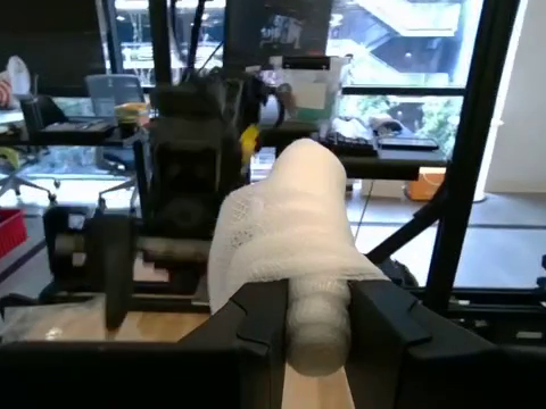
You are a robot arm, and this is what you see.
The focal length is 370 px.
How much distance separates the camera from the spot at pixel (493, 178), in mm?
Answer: The depth of the spot at pixel (493, 178) is 3120 millimetres.
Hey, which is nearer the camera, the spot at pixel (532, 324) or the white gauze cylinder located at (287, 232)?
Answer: Comparing the spot at pixel (532, 324) and the white gauze cylinder located at (287, 232), the smaller distance from the camera belongs to the white gauze cylinder located at (287, 232).
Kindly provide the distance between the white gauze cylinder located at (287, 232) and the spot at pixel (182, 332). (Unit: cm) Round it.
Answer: Going straight from the white gauze cylinder located at (287, 232) to the spot at pixel (182, 332) covers 60 centimetres.
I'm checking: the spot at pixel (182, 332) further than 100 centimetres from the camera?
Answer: No
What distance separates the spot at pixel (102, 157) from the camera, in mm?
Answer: Seen from the camera, the spot at pixel (102, 157) lies at a depth of 2881 millimetres.
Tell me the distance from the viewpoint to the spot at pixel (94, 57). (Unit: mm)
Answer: Measured from the camera, the spot at pixel (94, 57) is 2825 millimetres away.
